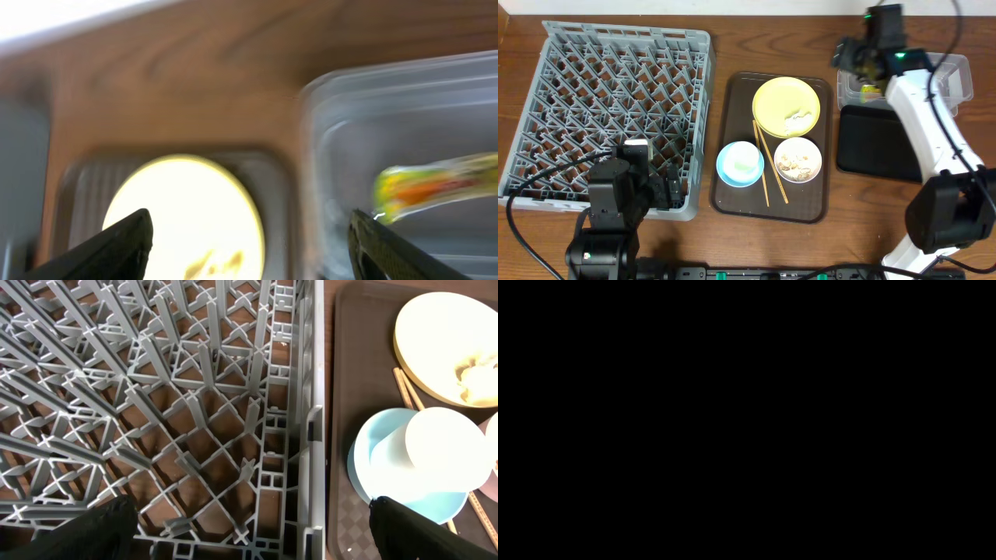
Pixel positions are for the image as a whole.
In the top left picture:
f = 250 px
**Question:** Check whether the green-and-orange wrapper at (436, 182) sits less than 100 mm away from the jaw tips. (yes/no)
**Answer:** No

